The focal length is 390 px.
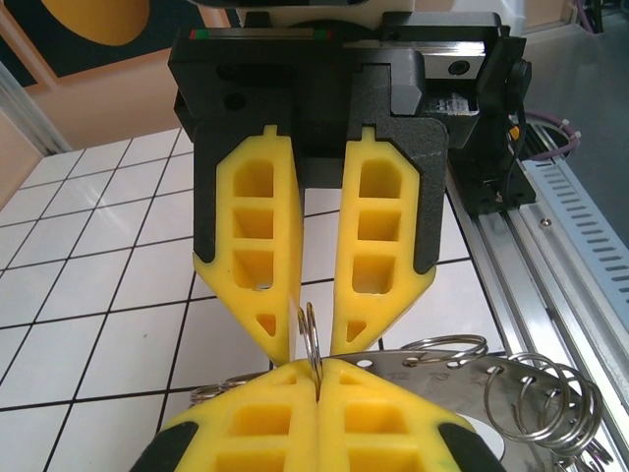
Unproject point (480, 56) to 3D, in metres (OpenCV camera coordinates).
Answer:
(0.050, -0.054, 0.114)

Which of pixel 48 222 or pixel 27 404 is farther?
pixel 48 222

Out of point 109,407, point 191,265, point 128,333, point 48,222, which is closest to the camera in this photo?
point 109,407

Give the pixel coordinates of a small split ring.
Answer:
(311, 335)

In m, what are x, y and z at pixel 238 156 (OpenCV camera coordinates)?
(-0.020, -0.022, 0.105)

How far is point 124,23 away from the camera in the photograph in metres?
0.657

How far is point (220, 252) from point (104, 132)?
83.9 cm

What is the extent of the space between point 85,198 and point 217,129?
615mm

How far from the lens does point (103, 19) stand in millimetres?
651

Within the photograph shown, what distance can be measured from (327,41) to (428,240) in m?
0.063

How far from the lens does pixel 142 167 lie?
0.643 meters

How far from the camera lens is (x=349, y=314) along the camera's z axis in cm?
10.0

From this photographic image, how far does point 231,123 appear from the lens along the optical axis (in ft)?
0.352

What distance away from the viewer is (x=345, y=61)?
10.7 cm

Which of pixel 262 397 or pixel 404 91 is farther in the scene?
pixel 404 91

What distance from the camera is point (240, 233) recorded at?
109 mm

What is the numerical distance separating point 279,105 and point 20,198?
749mm

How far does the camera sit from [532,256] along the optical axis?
365mm
